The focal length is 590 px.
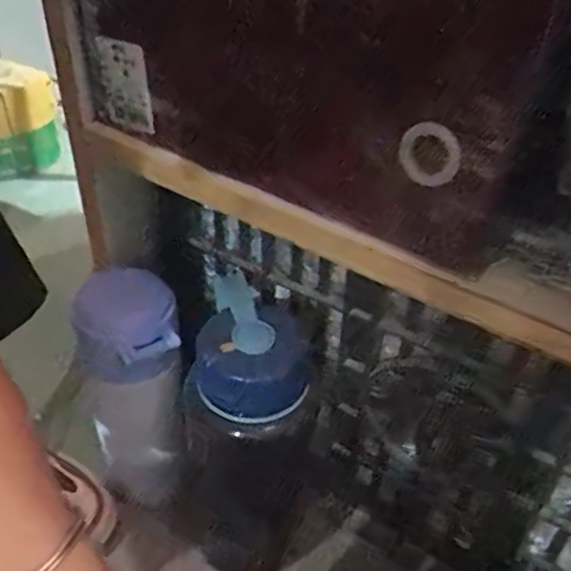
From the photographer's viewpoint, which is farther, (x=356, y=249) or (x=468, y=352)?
(x=468, y=352)

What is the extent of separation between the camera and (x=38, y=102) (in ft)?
3.063

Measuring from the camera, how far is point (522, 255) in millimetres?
260

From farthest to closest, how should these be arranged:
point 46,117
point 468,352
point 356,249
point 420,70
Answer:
point 46,117 > point 468,352 > point 356,249 > point 420,70

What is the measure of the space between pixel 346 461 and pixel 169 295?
195mm

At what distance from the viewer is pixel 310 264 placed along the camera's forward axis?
0.390m

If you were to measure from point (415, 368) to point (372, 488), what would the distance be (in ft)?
0.463

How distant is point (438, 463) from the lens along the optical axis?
42.6cm

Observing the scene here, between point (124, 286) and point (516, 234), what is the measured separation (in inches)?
10.61

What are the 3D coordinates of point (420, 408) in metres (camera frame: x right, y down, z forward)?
(0.093, 0.084, 0.406)

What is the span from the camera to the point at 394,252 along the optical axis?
27.4 cm

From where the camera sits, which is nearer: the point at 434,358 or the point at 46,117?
the point at 434,358

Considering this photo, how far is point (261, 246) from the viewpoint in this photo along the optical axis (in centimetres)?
40.5

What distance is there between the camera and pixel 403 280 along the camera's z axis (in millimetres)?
278

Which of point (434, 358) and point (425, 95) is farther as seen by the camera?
point (434, 358)

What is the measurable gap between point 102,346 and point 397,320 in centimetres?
19.3

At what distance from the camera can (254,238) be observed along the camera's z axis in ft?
1.329

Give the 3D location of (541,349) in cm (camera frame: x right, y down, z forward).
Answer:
(11.2, 2.8, 25.7)

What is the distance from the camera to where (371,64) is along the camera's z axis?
0.273 m

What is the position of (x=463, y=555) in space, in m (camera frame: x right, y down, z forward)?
(0.138, 0.209, 0.457)

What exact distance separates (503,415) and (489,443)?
3.1 cm

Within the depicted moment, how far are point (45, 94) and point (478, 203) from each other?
2.816 feet

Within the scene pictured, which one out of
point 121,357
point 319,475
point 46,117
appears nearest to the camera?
point 121,357
